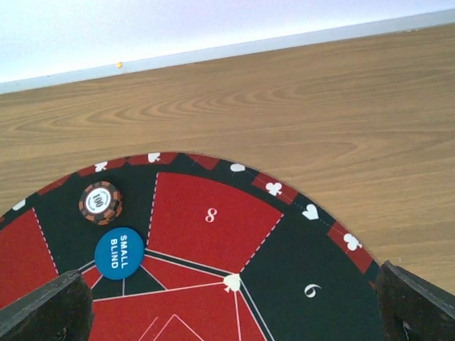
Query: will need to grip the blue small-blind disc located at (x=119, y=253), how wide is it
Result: About 4.9 centimetres.
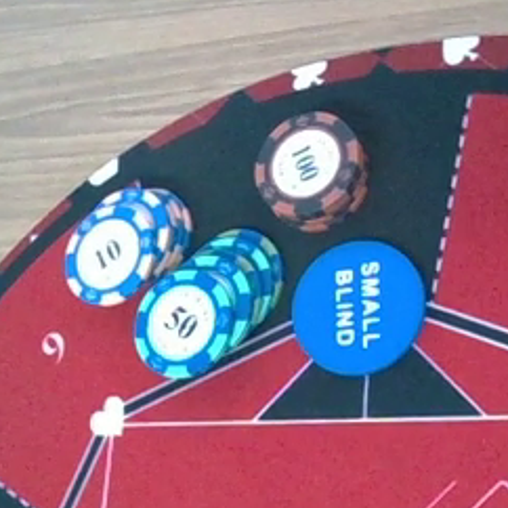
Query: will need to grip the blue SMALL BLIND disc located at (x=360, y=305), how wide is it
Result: About 4.8 centimetres.
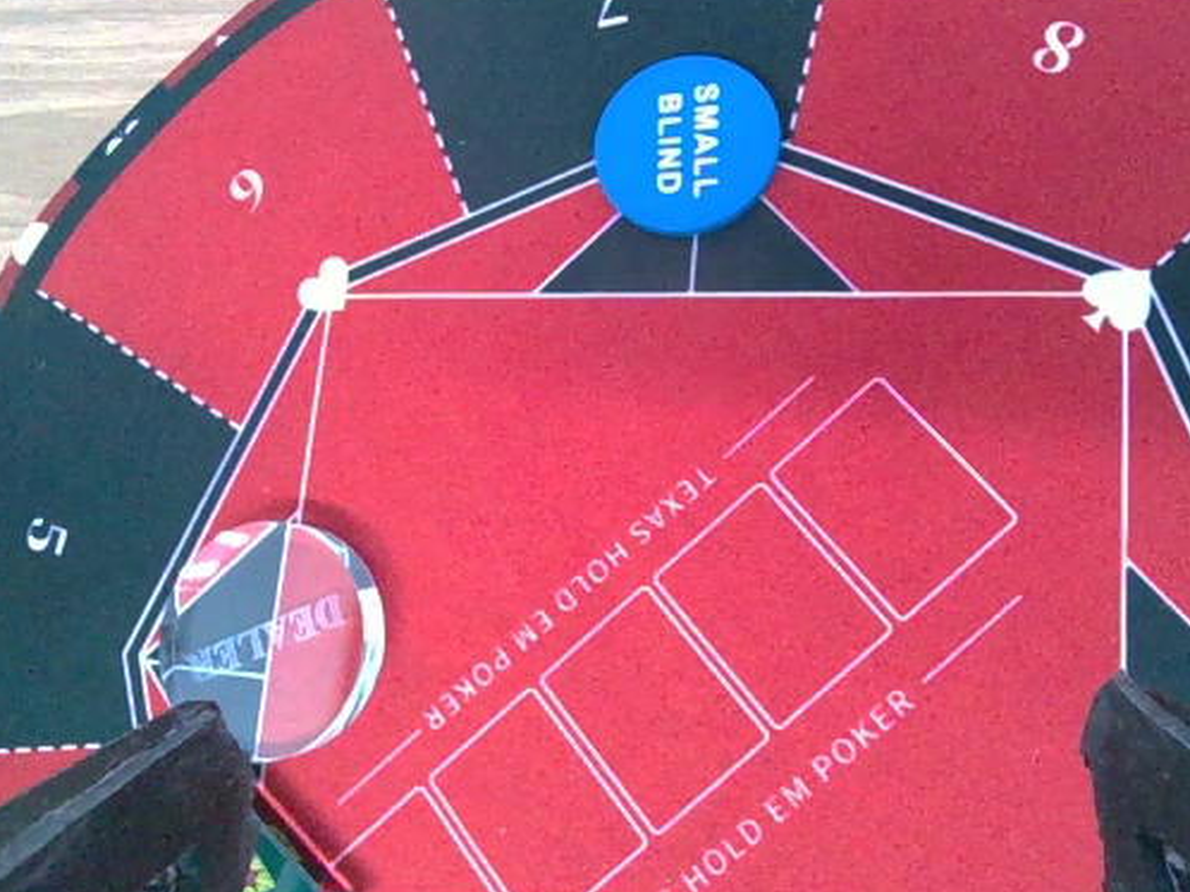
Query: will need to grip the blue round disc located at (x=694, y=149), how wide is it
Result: About 4.8 centimetres.
